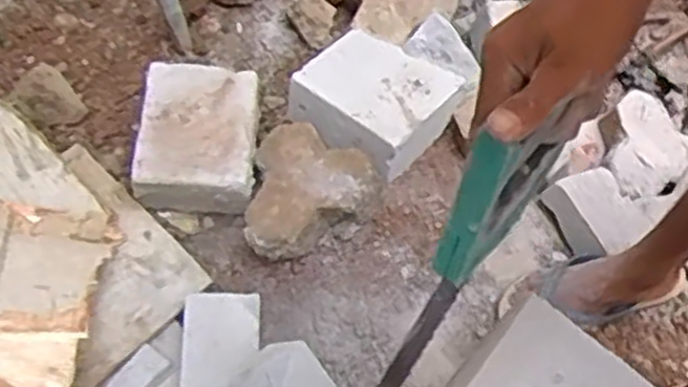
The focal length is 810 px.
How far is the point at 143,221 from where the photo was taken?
119.1 centimetres

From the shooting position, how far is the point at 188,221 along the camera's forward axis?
4.031ft

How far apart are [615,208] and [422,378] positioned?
1.409ft

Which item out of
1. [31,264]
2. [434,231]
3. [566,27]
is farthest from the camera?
[434,231]

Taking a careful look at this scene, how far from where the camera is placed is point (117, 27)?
1357mm

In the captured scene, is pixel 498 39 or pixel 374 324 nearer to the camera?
pixel 498 39

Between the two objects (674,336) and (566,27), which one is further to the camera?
(674,336)

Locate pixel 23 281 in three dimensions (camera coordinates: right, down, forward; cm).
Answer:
(-40.1, 11.1, 103.8)

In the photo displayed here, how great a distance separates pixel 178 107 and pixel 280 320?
34.4cm

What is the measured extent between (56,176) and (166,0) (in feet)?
1.066

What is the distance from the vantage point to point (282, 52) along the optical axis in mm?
1396

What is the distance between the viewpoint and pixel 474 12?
1.438m

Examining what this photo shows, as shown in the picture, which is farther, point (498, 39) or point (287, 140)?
point (287, 140)

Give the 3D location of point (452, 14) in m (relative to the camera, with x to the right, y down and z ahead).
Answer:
(0.193, -0.318, 1.427)

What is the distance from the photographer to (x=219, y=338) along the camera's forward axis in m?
1.097

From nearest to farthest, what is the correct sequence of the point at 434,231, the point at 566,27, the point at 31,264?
the point at 566,27
the point at 31,264
the point at 434,231

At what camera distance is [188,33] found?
1342 millimetres

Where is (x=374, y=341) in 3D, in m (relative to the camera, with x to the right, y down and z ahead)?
(0.042, 0.200, 1.086)

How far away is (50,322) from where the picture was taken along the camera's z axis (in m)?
1.026

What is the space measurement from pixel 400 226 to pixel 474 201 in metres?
0.718

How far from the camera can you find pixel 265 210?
1173mm

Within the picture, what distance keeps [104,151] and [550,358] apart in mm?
967

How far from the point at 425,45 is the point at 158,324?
60.4 cm
